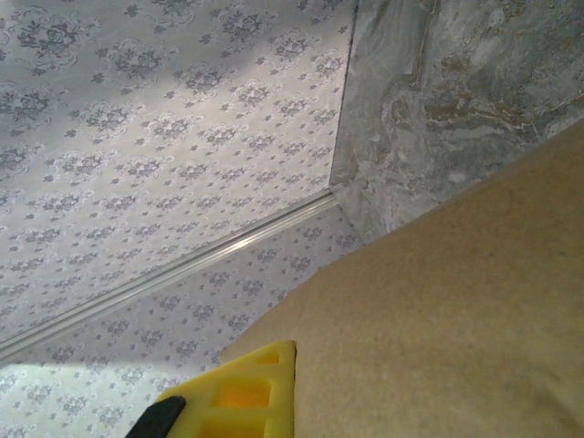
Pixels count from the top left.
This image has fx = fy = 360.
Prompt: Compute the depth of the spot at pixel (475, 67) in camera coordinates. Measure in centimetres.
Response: 34.3 cm.

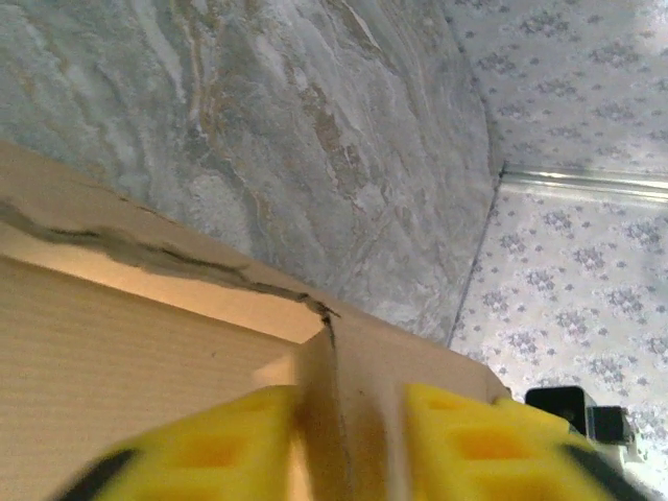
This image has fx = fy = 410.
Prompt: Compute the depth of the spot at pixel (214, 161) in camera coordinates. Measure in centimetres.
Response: 26.8 cm.

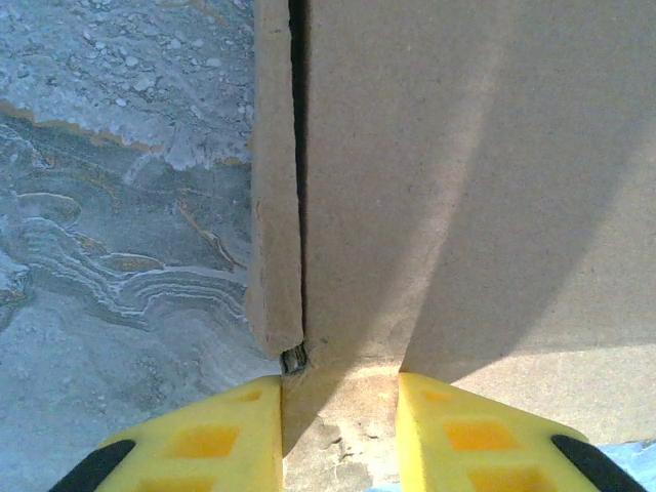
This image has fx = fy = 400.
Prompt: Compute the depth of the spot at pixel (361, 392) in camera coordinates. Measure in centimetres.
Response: 9.4 cm.

